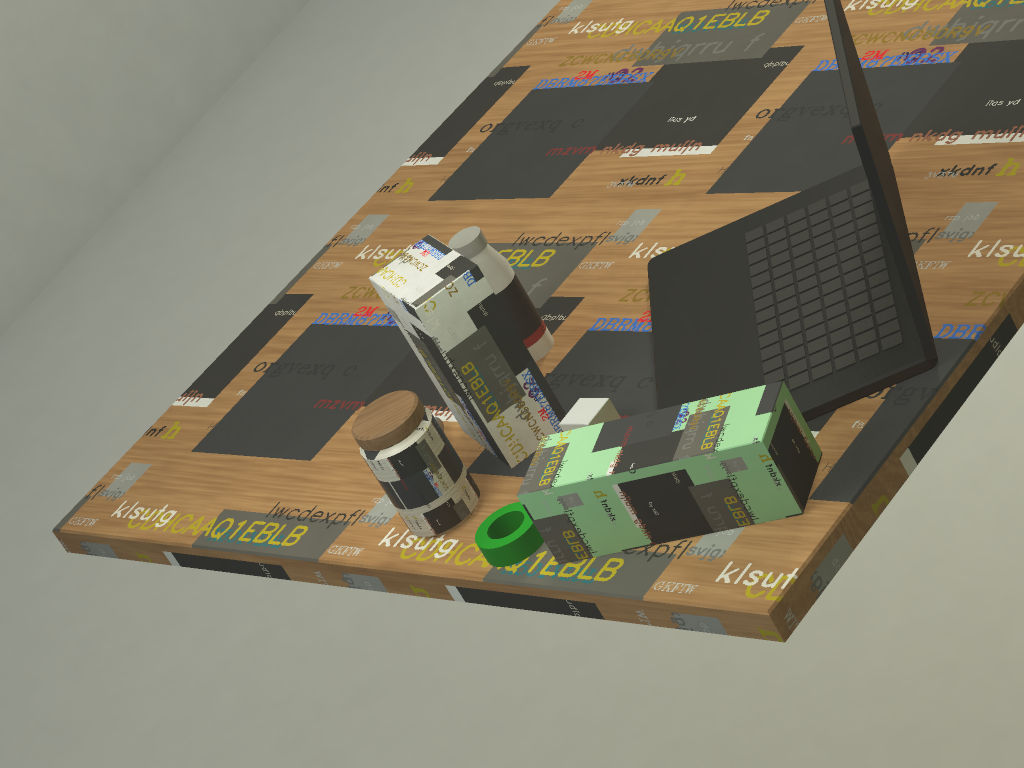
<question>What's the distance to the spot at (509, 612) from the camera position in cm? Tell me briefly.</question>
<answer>356 centimeters or so.</answer>
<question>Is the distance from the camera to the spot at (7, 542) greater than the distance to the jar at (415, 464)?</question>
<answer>yep</answer>
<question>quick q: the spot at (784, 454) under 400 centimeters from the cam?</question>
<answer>yep</answer>
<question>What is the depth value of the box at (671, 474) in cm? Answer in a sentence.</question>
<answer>It's 207 centimeters away.</answer>
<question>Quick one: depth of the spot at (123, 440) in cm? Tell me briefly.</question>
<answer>Roughly 448 centimeters.</answer>
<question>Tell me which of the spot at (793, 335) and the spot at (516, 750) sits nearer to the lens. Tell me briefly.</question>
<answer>The spot at (793, 335), it seems.</answer>
